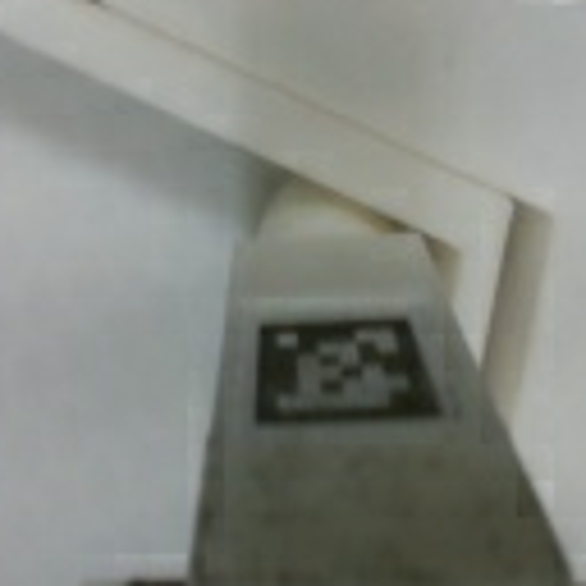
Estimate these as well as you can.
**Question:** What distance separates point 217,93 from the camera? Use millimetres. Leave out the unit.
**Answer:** 116

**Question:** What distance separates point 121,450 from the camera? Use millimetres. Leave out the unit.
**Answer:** 155

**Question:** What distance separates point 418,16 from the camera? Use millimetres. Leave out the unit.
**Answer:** 112

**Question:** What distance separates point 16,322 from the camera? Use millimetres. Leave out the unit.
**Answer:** 151

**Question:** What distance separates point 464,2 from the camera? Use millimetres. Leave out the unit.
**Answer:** 112

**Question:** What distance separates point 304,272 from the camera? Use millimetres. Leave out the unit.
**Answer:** 100

